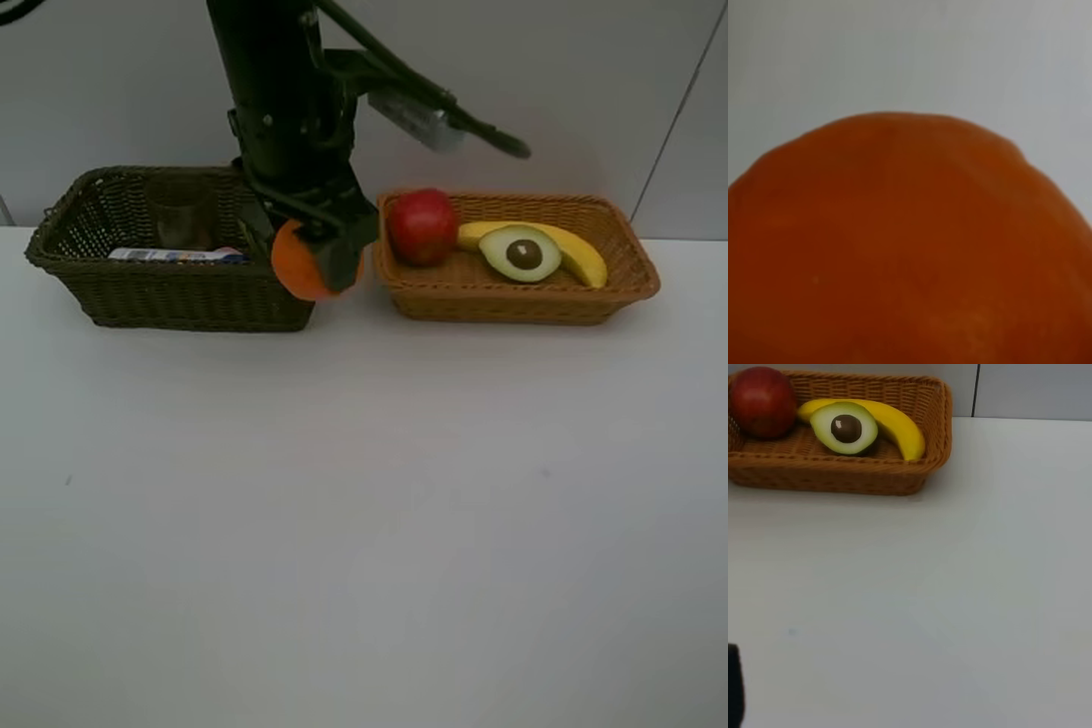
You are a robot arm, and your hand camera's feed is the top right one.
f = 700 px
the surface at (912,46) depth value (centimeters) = 25.5
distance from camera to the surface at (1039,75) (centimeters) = 25.8
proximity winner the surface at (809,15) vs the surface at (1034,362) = surface at (1034,362)
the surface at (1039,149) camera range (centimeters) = 26.5
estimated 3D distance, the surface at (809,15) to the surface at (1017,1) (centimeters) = 7.5
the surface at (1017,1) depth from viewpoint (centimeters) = 25.2
